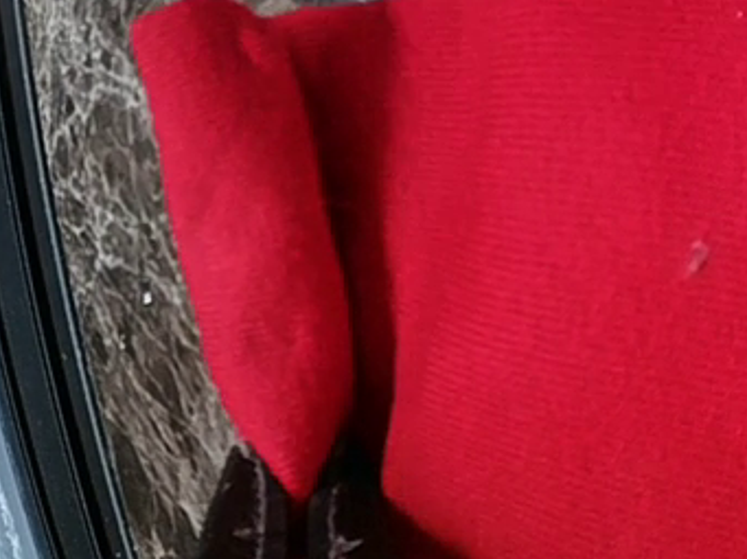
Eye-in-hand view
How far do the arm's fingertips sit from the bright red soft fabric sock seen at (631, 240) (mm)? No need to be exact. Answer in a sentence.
Distance is 48 millimeters.
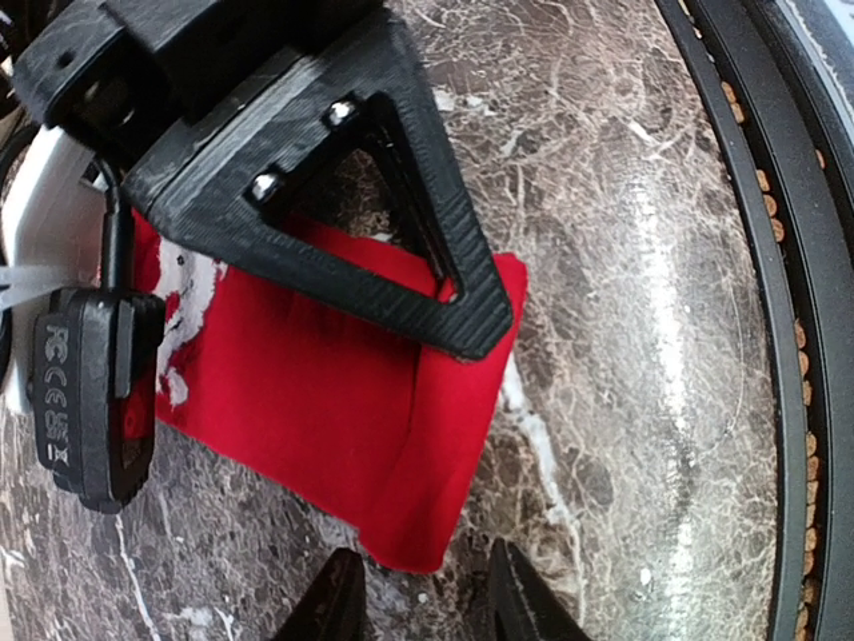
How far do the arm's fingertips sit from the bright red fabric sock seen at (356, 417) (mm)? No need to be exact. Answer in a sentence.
Distance is 49 millimeters.
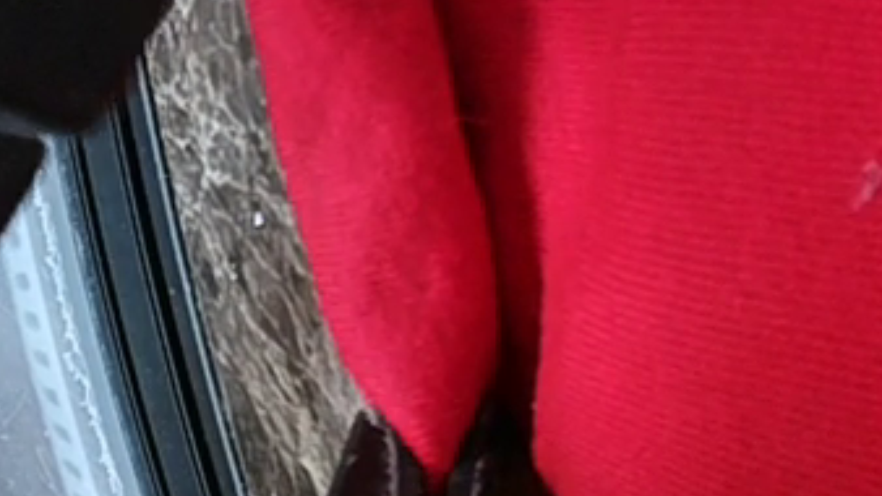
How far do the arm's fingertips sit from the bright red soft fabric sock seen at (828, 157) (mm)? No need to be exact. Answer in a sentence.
Distance is 48 millimeters.
